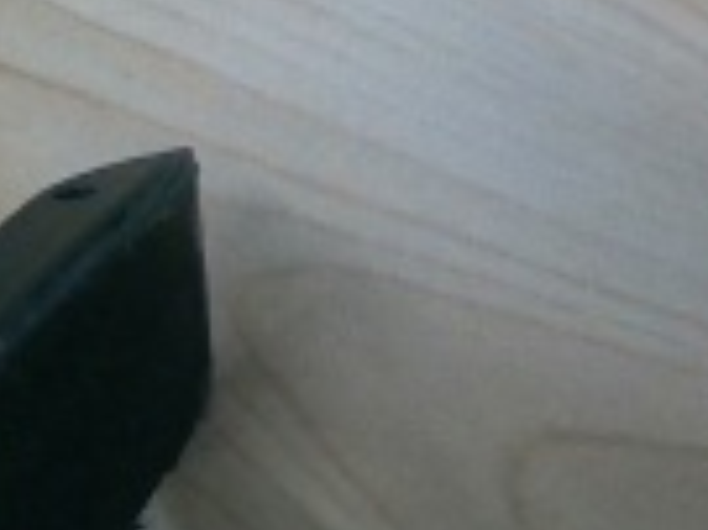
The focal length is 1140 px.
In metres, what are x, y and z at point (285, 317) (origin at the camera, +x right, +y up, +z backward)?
(-0.006, -0.005, -0.107)

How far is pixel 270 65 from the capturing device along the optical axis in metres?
0.117

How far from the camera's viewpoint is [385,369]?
103 mm

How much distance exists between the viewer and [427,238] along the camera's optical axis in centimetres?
10.7

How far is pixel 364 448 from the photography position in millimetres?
101

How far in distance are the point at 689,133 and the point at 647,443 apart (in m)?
0.030

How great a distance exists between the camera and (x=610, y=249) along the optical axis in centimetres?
10.4

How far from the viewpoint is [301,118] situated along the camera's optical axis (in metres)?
0.114

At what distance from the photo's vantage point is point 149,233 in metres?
0.082

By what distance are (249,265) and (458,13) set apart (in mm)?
33

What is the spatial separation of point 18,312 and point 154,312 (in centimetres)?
1.5

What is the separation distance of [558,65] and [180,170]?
0.042 metres

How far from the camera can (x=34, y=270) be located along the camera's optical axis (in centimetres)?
7.3

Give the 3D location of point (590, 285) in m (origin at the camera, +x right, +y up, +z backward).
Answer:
(0.022, -0.002, -0.103)

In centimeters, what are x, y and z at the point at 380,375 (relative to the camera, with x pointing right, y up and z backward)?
(0.3, -1.0, -10.3)

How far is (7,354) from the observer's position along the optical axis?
2.62 inches

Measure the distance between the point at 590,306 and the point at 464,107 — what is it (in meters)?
0.024
